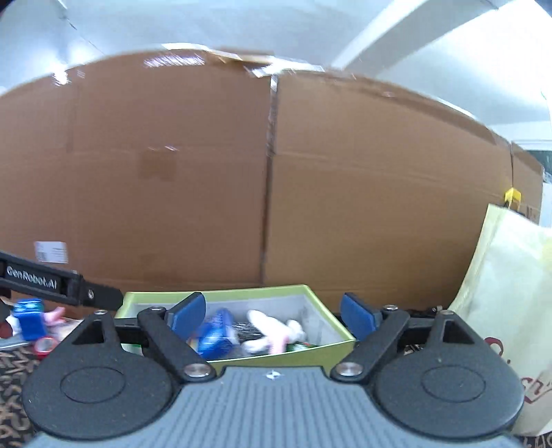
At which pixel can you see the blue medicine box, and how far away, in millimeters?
(217, 332), 304 millimeters

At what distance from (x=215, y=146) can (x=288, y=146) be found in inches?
4.44

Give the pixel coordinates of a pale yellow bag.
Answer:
[511, 293]

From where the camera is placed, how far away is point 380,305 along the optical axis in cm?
47.3

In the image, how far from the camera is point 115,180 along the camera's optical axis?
34.8 cm

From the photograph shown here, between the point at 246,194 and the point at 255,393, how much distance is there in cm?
36.0

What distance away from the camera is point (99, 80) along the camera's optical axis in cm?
30.1

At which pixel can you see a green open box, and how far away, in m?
[221,295], 0.382 m

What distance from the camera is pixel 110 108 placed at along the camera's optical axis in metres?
0.32

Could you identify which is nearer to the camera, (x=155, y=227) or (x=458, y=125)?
(x=155, y=227)

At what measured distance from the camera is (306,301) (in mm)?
405

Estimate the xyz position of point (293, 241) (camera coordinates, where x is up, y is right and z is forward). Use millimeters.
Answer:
(-12, 35, 416)

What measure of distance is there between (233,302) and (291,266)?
11.2 centimetres

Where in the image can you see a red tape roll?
[47,344]

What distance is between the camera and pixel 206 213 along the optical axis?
1.274ft

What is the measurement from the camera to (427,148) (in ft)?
1.36

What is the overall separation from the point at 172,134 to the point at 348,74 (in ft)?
1.02

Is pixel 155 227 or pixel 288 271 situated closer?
pixel 155 227

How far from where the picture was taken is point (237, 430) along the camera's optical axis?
1.43 inches

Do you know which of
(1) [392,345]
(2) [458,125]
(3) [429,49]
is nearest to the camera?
(1) [392,345]

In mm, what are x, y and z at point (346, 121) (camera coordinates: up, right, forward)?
(187, 123, 385)

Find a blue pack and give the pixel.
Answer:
[29, 318]
